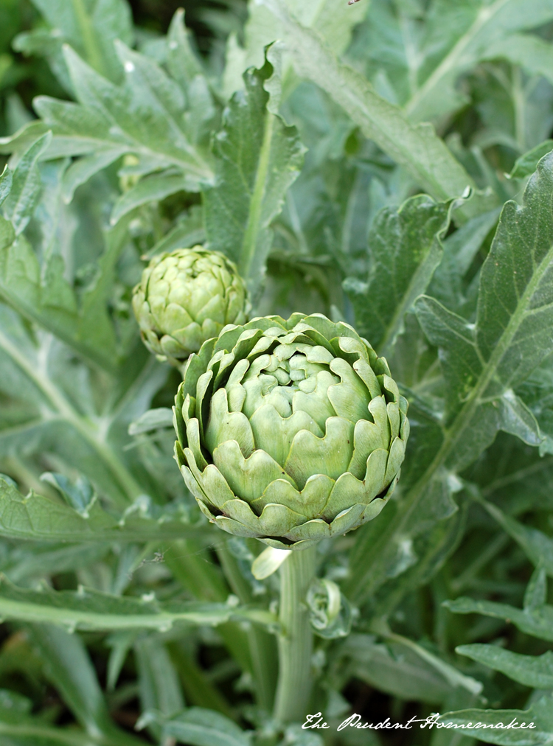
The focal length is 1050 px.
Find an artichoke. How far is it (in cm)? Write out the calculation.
Pixel: (290, 430)
Endpoints: (192, 356), (384, 501)
Size in pixels = √((384 − 192)² + (501 − 356)²) = 241 px
True size ≈ 9.9 cm
Depth = focal length × true size ÷ size in pixels = 1050 × 9.9 ÷ 241 = 43.1 cm
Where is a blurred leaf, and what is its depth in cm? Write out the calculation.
Pixel: (251, 179)
Endpoints: (251, 291), (266, 63)
Size in pixels = √((266 − 251)² + (291 − 63)²) = 228 px
True size ≈ 11.9 cm
Depth = focal length × true size ÷ size in pixels = 1050 × 11.9 ÷ 228 = 54.8 cm
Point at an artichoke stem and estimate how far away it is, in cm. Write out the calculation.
Pixel: (296, 638)
Endpoints: (291, 722), (298, 551)
Size in pixels = √((298 − 291)² + (722 − 551)²) = 171 px
True size ≈ 8.9 cm
Depth = focal length × true size ÷ size in pixels = 1050 × 8.9 ÷ 171 = 54.6 cm
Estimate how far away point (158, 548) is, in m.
0.58
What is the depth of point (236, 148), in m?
0.54
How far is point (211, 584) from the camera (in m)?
0.64
